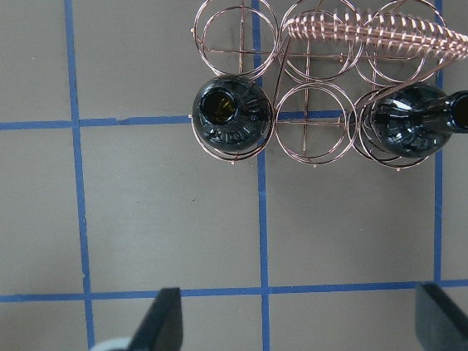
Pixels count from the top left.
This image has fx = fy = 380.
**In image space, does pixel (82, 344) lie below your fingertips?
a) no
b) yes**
b

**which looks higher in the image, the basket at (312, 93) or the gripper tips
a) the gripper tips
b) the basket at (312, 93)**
b

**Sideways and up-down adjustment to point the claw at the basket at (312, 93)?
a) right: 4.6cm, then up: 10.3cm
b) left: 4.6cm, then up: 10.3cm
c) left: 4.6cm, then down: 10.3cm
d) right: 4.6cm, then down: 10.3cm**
a

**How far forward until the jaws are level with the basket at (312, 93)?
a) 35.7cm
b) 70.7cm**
a

